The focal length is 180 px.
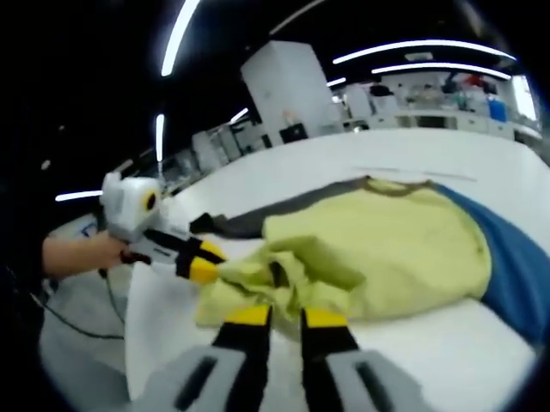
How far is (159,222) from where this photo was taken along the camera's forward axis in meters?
0.222

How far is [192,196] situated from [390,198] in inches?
37.82

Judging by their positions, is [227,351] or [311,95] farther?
[311,95]

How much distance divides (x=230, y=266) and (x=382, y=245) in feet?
0.519

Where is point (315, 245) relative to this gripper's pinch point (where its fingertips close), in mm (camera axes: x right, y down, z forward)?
(17, -36, 20)

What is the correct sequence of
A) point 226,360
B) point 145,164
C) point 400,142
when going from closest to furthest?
point 226,360
point 400,142
point 145,164

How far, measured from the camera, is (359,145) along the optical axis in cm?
58.5

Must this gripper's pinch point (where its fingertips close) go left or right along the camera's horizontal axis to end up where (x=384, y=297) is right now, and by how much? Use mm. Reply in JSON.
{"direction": "right", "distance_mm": 62}

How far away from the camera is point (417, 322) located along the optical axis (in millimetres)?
90

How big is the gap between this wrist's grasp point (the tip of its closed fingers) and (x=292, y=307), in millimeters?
17

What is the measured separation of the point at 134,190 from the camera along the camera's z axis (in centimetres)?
15.6

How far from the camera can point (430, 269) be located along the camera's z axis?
10.3cm

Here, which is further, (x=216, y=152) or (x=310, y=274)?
(x=216, y=152)

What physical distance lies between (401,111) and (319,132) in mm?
1356

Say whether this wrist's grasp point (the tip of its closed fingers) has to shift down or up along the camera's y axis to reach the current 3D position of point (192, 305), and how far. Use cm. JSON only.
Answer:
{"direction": "down", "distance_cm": 5.2}

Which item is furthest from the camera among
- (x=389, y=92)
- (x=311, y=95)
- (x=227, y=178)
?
(x=389, y=92)

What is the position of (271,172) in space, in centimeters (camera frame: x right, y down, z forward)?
(-3.7, -18.1, 64.1)

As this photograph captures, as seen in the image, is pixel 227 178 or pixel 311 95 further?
pixel 311 95

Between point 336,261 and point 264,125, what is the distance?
135.15 inches

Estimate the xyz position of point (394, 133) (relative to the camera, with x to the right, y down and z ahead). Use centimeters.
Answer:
(50.6, -40.4, 62.9)

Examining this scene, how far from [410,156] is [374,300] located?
41.6 centimetres

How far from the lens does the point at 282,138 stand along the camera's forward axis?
2674 millimetres

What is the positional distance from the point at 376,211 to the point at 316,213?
8.9 cm

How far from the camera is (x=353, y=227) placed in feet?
0.670

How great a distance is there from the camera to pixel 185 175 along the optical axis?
4886mm

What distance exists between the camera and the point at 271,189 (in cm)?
47.1

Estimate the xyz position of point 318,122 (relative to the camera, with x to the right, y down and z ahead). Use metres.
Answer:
(0.584, -1.616, 2.542)
